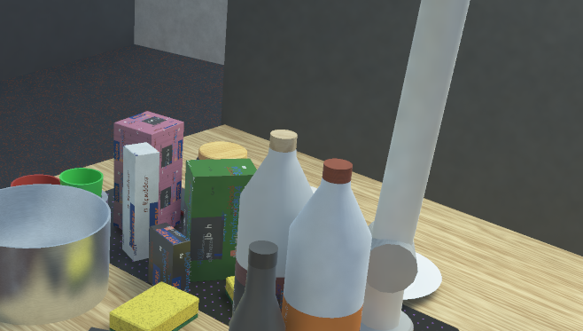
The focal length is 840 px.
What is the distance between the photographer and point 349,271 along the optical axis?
2.835 ft

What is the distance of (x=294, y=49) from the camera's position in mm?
1692

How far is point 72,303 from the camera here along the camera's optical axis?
3.614 ft

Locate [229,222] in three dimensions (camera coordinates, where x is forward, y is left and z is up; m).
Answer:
(1.201, 0.090, -0.081)

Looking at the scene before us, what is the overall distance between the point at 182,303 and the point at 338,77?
2.233ft

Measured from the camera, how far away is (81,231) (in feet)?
4.057

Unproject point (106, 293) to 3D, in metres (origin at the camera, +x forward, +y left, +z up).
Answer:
(1.175, 0.261, -0.180)

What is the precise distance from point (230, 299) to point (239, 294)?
207 mm

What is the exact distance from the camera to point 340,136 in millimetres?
1672

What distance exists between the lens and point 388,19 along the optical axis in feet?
5.039

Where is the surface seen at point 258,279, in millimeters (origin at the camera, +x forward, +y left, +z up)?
(847, 34, -115)

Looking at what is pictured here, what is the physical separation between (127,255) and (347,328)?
498mm

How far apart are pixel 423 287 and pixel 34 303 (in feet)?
1.818

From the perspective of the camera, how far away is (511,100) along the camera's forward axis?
1.423 meters

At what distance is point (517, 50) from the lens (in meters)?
1.394

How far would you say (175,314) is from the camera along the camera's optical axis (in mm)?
1089
